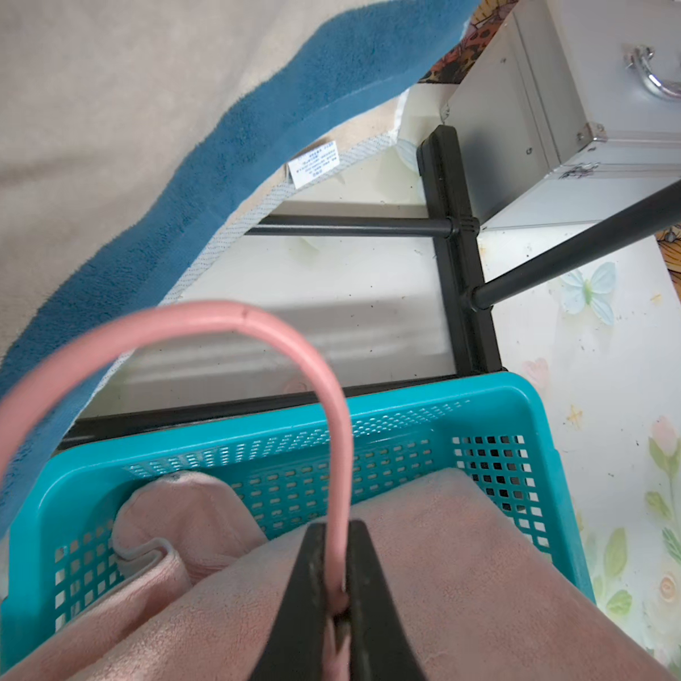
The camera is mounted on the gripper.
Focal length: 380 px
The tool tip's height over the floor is 254 millimeters.
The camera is 354 millimeters above the floor.
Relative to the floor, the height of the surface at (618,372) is 0 millimeters.
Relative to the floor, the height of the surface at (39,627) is 98 millimeters.
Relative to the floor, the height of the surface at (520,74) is 117 millimeters.
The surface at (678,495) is 0 millimeters above the floor.
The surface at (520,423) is 89 millimeters above the floor.
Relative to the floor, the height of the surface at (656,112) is 162 millimeters.
